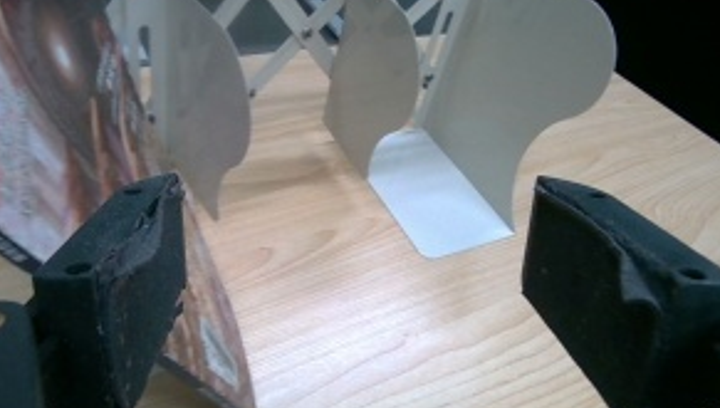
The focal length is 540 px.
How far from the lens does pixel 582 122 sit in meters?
0.57

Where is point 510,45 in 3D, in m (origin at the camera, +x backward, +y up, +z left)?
(-0.393, 0.114, -0.107)

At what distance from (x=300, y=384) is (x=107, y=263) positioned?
0.822 ft

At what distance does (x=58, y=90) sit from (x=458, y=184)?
326 millimetres

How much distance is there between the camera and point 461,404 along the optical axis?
0.32 m

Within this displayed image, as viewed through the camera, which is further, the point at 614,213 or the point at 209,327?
the point at 209,327

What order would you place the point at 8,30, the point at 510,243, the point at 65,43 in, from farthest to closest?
1. the point at 510,243
2. the point at 65,43
3. the point at 8,30

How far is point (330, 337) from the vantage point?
1.073 ft

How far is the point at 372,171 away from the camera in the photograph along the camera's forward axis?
0.44m

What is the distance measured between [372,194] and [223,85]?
182 millimetres

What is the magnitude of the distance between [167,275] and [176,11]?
0.781 feet

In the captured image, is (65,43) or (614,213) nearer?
(614,213)

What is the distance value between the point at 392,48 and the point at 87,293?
29.4cm

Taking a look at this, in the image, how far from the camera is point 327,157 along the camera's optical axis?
0.44 metres

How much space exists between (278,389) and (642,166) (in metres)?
0.41

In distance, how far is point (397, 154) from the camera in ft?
1.52

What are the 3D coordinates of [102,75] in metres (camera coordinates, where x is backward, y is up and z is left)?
(-0.257, 0.065, 0.130)

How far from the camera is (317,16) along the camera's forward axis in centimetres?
37.1

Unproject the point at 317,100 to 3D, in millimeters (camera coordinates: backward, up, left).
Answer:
(-496, 97, 40)

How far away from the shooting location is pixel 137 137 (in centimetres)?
29.2

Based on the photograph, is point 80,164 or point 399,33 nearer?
point 80,164

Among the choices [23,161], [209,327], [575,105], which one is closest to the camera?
[23,161]

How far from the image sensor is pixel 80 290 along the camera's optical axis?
2.52 inches
